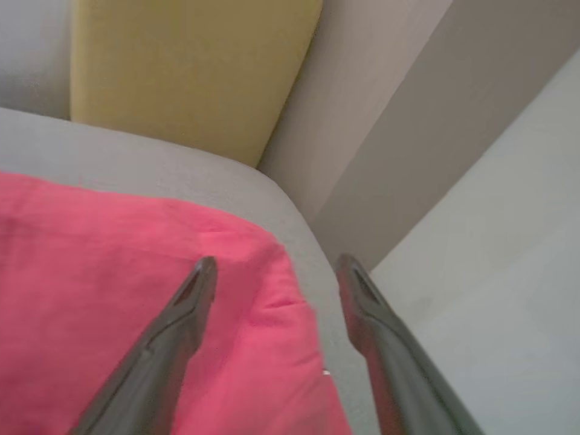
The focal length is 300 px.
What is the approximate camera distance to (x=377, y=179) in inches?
17.01

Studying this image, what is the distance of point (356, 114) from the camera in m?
0.40

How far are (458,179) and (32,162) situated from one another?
0.53 m

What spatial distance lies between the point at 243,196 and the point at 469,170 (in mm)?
347

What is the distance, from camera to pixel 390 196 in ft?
1.51

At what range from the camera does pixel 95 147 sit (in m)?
0.30

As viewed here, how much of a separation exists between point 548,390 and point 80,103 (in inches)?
28.91

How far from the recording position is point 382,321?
76 millimetres

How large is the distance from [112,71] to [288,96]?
10.75 inches

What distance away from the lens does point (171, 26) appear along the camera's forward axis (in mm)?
363

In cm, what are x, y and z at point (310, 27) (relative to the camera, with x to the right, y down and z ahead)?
(2.7, -26.1, 42.9)

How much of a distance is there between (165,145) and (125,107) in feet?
0.32

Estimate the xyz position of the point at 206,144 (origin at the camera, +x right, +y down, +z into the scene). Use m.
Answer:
(-0.134, -0.117, 0.482)

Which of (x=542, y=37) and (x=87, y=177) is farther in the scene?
(x=542, y=37)

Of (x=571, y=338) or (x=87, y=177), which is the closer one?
(x=87, y=177)

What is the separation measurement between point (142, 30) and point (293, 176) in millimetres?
280

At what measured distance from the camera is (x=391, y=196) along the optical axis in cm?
46.0

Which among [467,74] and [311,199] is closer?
[467,74]

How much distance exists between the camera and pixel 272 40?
41.9 centimetres

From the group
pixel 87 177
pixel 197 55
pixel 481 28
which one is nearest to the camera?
pixel 87 177

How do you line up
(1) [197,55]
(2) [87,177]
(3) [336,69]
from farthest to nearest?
1. (3) [336,69]
2. (1) [197,55]
3. (2) [87,177]

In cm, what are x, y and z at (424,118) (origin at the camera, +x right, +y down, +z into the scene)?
(16.6, -12.2, 38.7)

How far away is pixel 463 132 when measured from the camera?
0.42 meters
